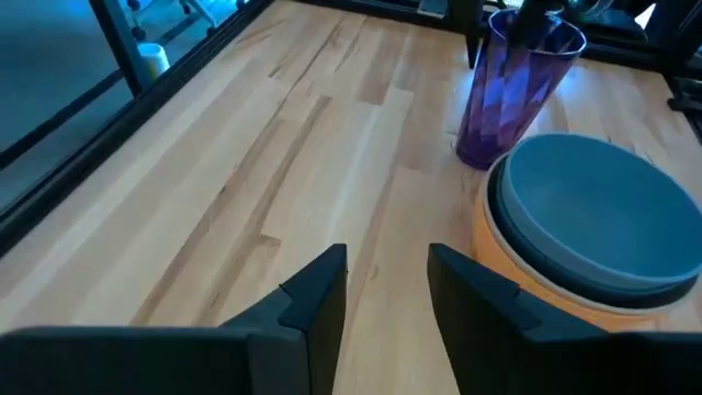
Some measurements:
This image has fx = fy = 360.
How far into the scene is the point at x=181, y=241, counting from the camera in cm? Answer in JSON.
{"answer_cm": 34.2}
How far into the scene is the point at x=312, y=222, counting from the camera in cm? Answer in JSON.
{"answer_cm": 36.6}
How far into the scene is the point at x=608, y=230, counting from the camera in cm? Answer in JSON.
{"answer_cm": 31.5}
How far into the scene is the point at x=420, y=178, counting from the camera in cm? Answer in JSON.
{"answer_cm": 41.7}
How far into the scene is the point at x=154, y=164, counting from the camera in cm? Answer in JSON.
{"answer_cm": 40.5}
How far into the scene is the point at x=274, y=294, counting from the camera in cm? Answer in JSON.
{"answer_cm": 7.2}
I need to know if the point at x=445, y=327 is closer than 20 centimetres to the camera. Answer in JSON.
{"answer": true}
